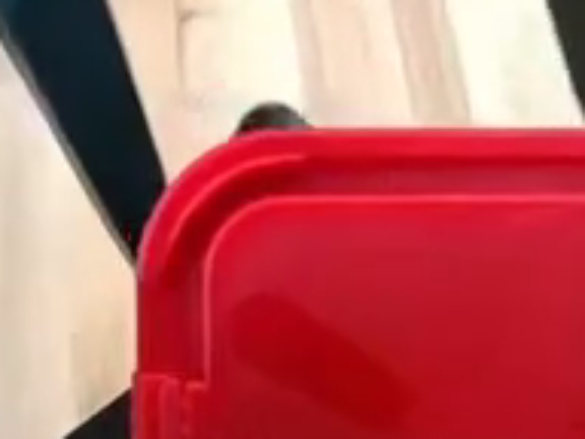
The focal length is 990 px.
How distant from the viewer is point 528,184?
0.069 meters

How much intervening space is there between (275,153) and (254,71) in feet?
1.041

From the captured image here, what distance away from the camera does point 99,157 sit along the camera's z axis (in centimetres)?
10.9

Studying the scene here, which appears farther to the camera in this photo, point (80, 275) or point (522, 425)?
point (80, 275)

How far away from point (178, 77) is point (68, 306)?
98 millimetres

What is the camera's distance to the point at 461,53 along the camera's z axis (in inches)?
16.04

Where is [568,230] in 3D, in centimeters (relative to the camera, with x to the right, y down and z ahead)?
(1.9, 0.1, 6.8)

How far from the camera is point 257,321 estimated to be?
67 mm

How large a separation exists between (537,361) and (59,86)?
62 mm

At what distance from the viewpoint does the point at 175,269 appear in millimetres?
69

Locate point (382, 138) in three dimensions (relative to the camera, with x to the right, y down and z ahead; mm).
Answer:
(6, -6, 69)

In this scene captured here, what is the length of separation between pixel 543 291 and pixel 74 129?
0.059 m

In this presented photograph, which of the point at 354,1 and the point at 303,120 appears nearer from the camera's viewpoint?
the point at 303,120

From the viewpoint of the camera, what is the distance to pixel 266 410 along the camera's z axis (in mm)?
67

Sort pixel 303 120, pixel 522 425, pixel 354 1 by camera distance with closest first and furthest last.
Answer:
1. pixel 522 425
2. pixel 303 120
3. pixel 354 1

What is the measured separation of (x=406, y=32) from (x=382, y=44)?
13 mm

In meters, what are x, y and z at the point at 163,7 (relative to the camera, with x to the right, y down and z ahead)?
(-0.050, -0.082, 0.383)

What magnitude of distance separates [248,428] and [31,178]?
0.957 feet

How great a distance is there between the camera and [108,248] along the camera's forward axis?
340mm

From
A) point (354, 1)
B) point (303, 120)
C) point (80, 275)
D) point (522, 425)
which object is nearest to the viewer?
point (522, 425)

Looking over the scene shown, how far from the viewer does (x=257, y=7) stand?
0.394 meters

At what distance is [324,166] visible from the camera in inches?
2.71

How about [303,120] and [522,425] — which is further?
[303,120]
